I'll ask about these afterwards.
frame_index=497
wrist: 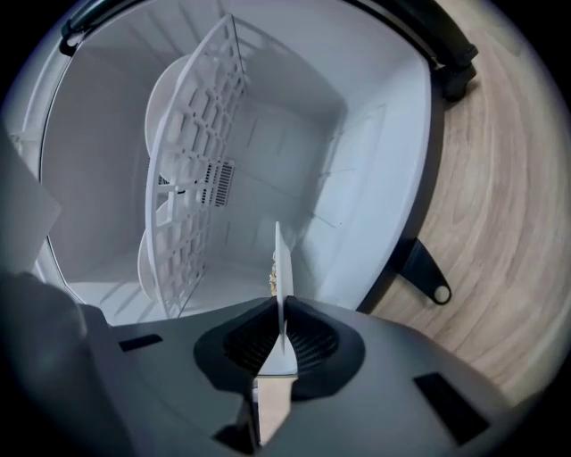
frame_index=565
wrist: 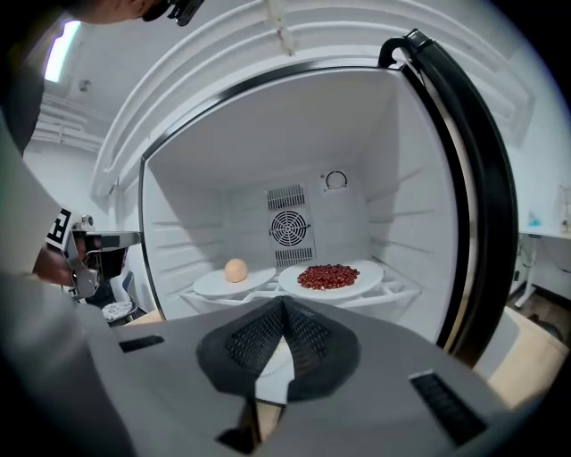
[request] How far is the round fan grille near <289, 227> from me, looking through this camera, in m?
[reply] 0.308
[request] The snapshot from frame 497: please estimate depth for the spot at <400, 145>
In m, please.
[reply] 0.073
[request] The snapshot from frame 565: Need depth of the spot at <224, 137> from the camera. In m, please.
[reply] 0.156
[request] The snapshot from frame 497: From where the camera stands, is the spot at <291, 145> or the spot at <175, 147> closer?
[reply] spot at <175, 147>
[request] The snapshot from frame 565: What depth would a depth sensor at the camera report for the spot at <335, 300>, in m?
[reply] 0.132
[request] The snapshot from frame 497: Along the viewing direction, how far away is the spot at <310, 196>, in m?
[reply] 0.228
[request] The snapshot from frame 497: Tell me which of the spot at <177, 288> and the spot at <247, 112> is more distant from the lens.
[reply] spot at <247, 112>
